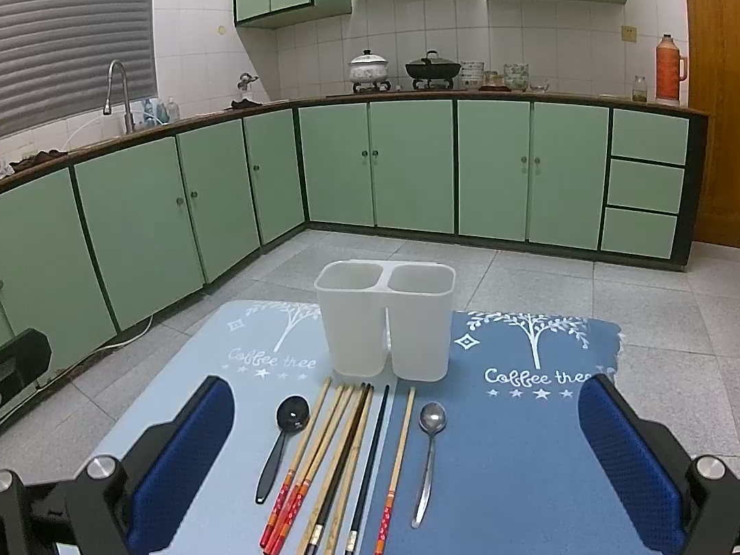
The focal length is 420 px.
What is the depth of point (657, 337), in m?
1.325
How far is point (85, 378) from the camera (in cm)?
119.6
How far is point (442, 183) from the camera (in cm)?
208.0
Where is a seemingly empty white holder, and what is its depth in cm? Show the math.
Position in the image: (386, 323)
Edge pixels: (320, 318), (451, 324)
Span in the image = √((451 - 320)² + (324 - 318)²) = 131 px
True span ≈ 14.6 cm
Depth = focal length × true span / span in the image = 420 × 14.6 / 131 = 46.8 cm
